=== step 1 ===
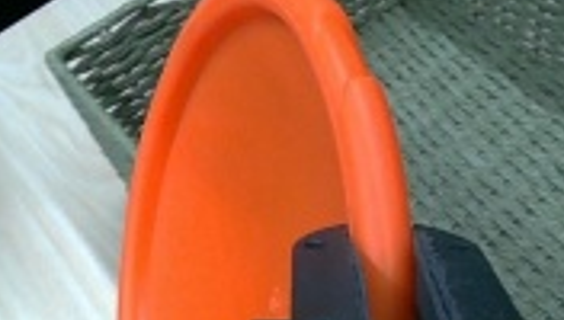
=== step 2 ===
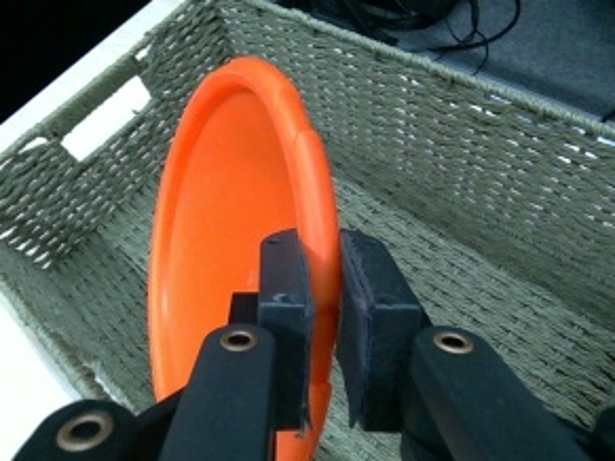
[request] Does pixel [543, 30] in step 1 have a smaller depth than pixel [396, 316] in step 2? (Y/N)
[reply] N
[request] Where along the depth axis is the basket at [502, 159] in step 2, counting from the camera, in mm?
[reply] 291 mm
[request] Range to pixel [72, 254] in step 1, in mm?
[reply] 443 mm
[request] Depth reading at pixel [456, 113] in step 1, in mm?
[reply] 436 mm
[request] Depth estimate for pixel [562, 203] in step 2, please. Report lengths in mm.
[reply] 284 mm
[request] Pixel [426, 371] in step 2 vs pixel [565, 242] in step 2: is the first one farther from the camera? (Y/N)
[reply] N
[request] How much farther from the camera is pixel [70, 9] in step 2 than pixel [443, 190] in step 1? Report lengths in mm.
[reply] 277 mm
